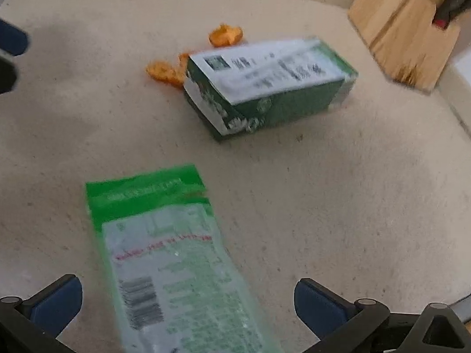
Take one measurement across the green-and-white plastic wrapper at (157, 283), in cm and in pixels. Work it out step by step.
Actual size ≈ 6.6 cm
Edges: (112, 295), (233, 265)
Apparent size = sqrt((233 - 112)^2 + (295 - 265)^2) = 125 px
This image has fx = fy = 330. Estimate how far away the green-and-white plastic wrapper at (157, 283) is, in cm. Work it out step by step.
Distance from the camera = focal length * actual size / apparent size = 330 * 6.6 / 125 = 17.4 cm
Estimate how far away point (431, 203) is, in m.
0.225
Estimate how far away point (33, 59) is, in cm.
24.8
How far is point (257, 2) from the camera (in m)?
0.356
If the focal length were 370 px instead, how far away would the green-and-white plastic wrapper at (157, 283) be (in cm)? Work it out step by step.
Distance from the camera = focal length * actual size / apparent size = 370 * 6.6 / 125 = 19.5 cm
